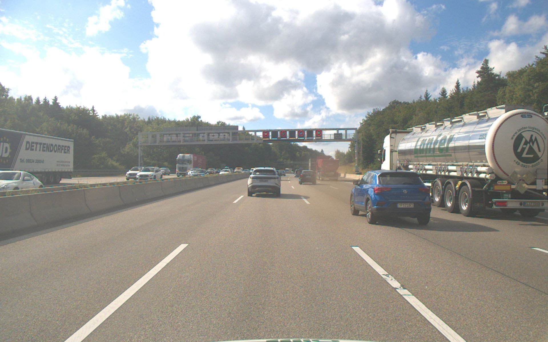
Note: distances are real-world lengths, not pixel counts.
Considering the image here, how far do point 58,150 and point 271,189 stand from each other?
25.7 metres

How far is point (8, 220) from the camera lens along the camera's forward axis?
10.7 metres

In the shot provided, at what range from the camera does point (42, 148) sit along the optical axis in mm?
38170

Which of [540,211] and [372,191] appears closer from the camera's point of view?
[372,191]

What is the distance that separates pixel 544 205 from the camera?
13.5 meters

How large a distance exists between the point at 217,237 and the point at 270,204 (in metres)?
10.4

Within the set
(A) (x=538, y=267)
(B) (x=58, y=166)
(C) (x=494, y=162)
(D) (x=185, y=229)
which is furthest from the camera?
(B) (x=58, y=166)

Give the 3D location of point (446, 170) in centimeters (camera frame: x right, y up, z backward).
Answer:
(675, -10, -1849)

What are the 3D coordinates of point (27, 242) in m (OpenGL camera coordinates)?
(-5.23, -1.47, -9.61)

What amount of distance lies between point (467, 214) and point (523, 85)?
4532 cm

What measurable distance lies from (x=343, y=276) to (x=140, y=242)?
188 inches

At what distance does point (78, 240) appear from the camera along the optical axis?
9.87 metres

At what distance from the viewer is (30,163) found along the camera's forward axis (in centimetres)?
3621

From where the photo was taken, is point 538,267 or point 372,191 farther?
point 372,191

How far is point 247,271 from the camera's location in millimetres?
7088

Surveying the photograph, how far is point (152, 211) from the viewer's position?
1660cm

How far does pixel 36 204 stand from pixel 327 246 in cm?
786

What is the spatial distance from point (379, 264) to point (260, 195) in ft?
65.3

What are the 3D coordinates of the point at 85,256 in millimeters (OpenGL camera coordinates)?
(-3392, -1485, -8082)

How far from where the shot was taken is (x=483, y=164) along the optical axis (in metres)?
15.9

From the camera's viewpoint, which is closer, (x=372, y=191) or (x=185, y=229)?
(x=185, y=229)

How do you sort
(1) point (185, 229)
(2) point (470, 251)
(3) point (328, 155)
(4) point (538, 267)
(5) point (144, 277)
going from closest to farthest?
(5) point (144, 277), (4) point (538, 267), (2) point (470, 251), (1) point (185, 229), (3) point (328, 155)

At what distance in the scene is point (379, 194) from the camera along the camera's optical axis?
12.2 meters
